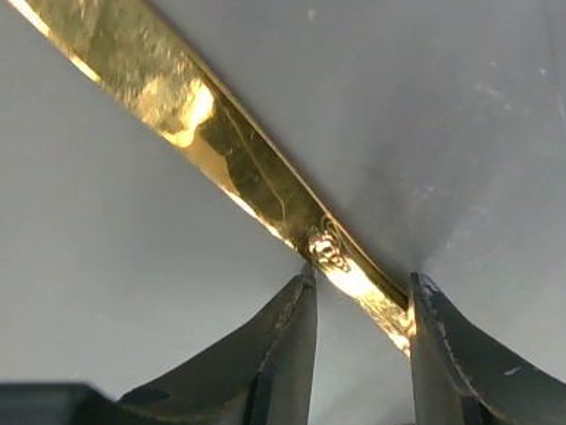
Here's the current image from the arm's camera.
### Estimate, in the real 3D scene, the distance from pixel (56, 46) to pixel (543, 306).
137mm

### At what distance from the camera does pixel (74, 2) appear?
119mm

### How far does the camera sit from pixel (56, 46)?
125mm

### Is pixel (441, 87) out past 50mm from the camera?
Yep

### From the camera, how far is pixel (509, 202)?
138mm

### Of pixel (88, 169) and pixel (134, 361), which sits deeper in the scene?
Pixel (134, 361)

